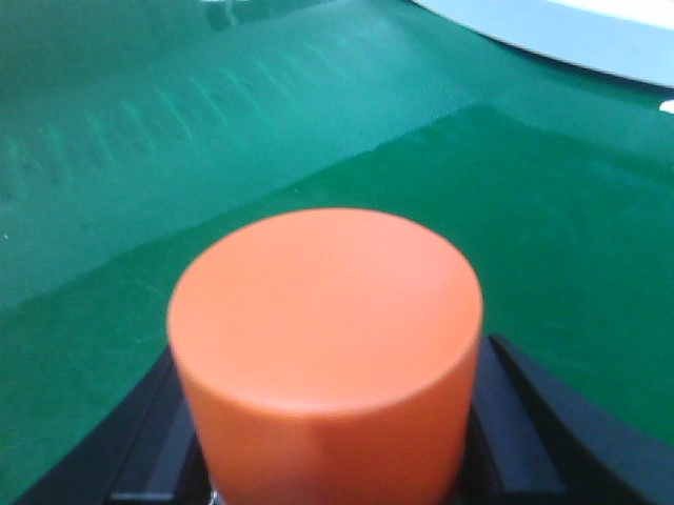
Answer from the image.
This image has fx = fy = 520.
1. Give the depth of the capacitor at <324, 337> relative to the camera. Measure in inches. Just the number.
2.8
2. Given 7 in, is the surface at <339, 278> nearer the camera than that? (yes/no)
yes
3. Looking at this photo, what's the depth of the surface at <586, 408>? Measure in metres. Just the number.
0.082
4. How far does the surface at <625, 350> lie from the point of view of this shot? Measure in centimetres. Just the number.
24.0
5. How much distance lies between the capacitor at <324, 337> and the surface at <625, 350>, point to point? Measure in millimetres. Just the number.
218
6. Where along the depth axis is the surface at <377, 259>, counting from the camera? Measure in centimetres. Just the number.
8.5
